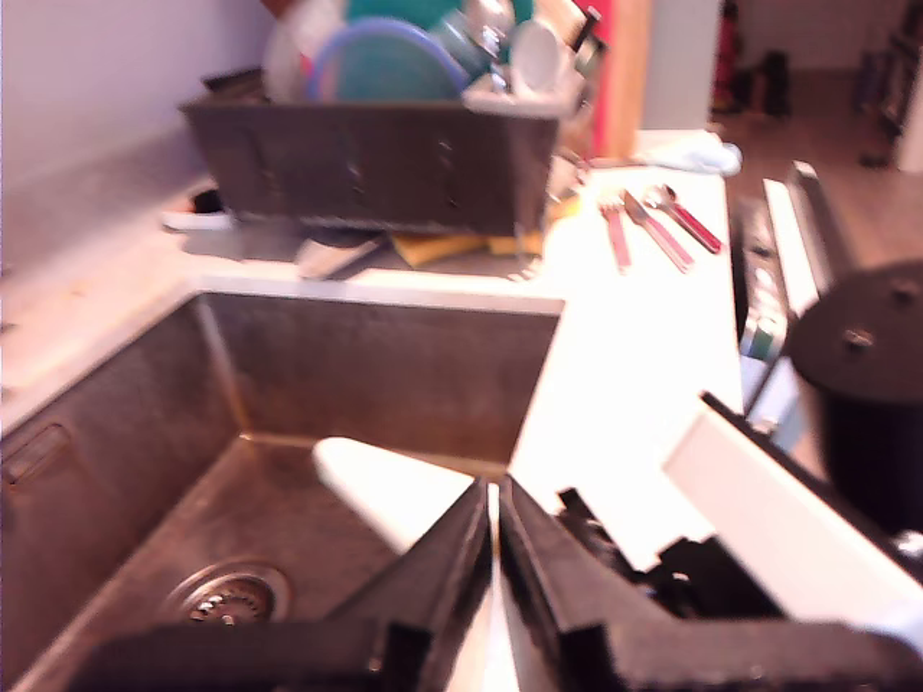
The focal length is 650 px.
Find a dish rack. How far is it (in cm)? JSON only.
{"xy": [377, 152], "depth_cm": 54.4}
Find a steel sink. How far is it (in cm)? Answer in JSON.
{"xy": [131, 434], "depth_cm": 58.8}
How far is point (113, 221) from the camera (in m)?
0.75
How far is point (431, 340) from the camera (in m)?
0.61
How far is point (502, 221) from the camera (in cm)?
55.6
